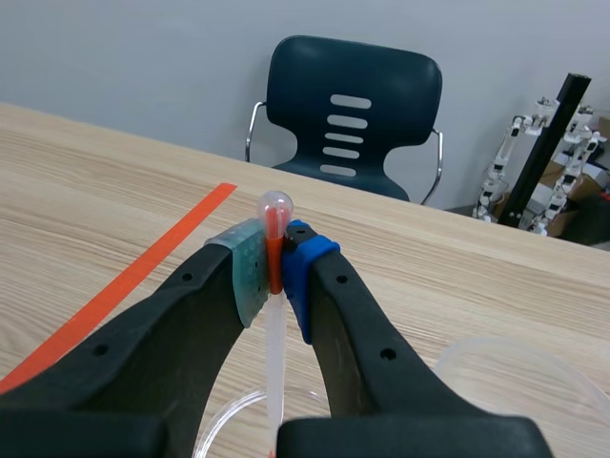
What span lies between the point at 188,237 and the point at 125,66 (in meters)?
0.80

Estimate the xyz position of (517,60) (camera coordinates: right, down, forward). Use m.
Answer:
(0.748, -0.603, 1.335)

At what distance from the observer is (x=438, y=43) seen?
1199 millimetres

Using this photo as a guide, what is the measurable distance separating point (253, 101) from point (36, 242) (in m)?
0.86

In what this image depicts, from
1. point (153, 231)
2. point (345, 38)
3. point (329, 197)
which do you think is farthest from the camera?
point (345, 38)

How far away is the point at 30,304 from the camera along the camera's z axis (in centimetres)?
26.1

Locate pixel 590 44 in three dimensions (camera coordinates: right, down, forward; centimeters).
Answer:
(104.3, -68.1, 137.1)

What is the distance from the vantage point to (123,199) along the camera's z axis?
0.38 meters

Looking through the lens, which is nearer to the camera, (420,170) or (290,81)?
(290,81)

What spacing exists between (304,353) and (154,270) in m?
0.14

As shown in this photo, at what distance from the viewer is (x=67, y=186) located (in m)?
0.39

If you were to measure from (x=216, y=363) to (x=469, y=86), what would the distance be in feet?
4.91

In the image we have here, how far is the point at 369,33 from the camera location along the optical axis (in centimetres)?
109.5

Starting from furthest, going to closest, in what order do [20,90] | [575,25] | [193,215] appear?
[575,25] → [20,90] → [193,215]

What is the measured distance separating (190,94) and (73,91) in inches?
11.20

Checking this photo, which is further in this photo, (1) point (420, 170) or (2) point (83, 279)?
(1) point (420, 170)

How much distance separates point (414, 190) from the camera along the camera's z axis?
156.8 cm

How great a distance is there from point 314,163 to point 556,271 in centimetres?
82.7

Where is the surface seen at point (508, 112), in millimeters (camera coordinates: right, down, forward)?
(792, -460, 1479)

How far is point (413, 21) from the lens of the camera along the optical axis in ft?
3.67

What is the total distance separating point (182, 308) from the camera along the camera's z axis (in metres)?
0.08

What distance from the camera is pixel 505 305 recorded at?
325 millimetres

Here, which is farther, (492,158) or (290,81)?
(492,158)
